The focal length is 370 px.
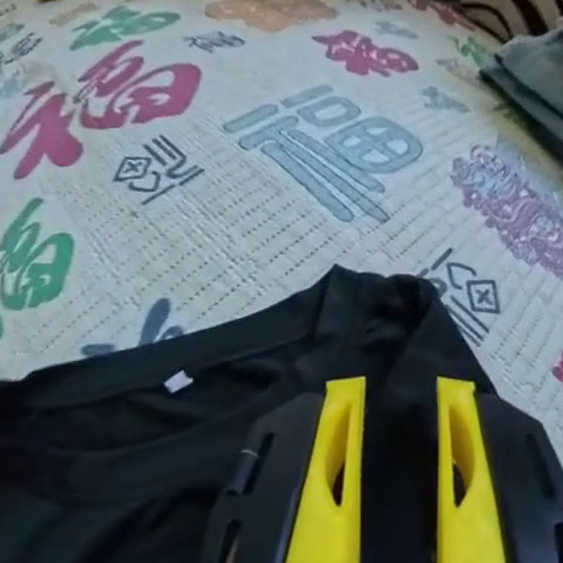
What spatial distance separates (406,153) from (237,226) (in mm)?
164

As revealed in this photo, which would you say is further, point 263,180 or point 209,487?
point 263,180

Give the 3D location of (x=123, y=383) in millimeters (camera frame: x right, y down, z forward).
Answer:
(-87, 49, 192)

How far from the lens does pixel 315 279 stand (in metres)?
0.234

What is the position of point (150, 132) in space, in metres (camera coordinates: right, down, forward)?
(-0.117, -0.128, 0.312)

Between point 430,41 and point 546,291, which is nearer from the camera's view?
point 546,291

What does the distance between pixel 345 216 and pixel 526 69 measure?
339 mm

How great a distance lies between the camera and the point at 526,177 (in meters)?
0.317

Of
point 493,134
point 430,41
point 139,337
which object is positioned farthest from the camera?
point 430,41

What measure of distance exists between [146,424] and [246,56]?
1.265 ft

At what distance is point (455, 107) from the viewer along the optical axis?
1.223 feet

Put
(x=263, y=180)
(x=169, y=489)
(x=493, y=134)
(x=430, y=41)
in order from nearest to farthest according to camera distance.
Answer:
(x=169, y=489), (x=263, y=180), (x=493, y=134), (x=430, y=41)

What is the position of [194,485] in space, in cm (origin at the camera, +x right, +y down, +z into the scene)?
(-4.8, 9.5, 16.5)

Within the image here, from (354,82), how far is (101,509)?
16.55 inches

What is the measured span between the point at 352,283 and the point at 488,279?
107 mm

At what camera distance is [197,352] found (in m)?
0.203

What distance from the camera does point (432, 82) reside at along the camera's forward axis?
1.316 feet

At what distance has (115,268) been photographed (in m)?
0.238

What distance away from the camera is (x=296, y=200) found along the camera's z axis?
27.1 cm

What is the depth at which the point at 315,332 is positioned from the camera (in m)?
0.206

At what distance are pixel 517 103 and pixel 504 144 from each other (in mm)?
135

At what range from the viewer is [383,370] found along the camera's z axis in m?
0.204

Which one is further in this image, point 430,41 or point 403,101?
point 430,41
